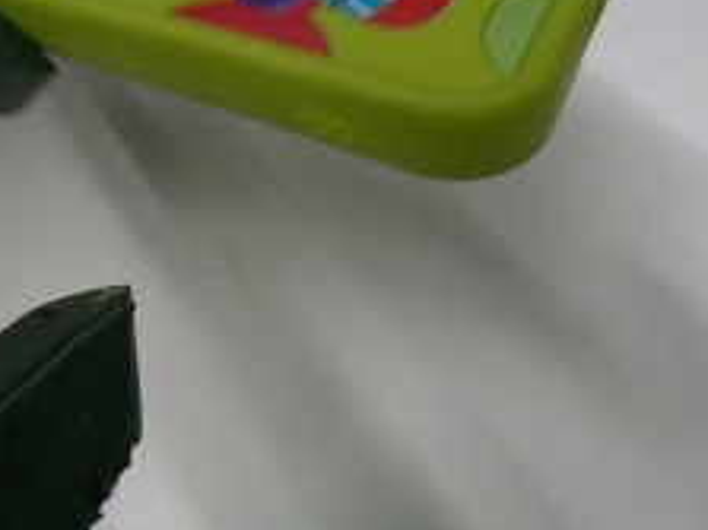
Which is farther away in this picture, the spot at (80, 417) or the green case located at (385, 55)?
the green case located at (385, 55)

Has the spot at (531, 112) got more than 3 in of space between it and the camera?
yes

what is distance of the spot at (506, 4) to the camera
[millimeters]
101 mm

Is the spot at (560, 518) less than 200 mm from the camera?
yes

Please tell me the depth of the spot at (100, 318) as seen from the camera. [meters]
0.077 m

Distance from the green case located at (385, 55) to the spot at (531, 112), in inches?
0.9 in

